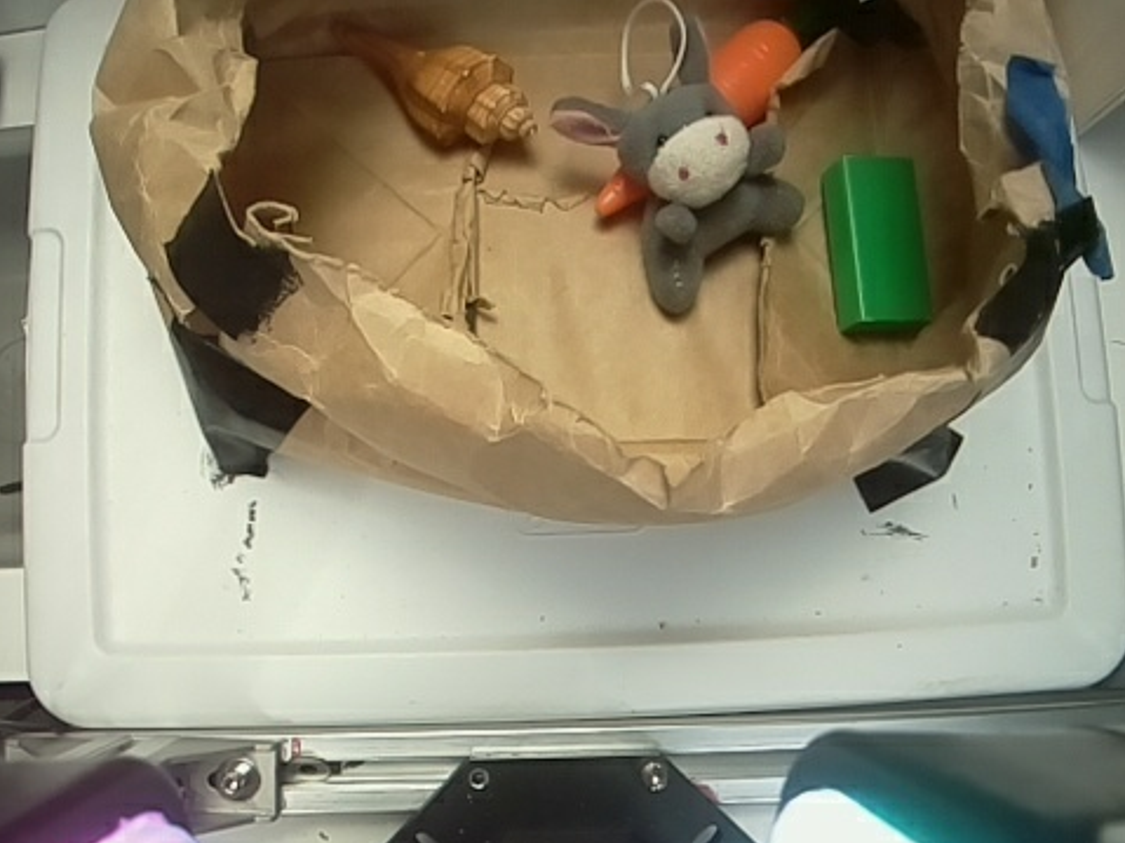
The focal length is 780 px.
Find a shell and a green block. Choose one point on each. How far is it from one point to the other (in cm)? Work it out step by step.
Shell: pixel (440, 90), depth ≈ 26.0 cm
Green block: pixel (874, 245), depth ≈ 26.2 cm
Gap in the image plane ≈ 16.0 cm
Depth gap = 26.2 − 26.0 = 0.2 cm
Straight-line distance = √(gap in the image plane² + depth gap²) = √(16.0² + 0.2²) = 16.0 cm
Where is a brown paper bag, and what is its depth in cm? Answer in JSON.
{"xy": [454, 393], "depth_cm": 16.0}
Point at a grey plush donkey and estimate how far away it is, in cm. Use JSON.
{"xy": [694, 170], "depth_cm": 23.4}
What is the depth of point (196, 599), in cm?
28.0
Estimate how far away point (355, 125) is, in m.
0.288
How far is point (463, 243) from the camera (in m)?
0.277
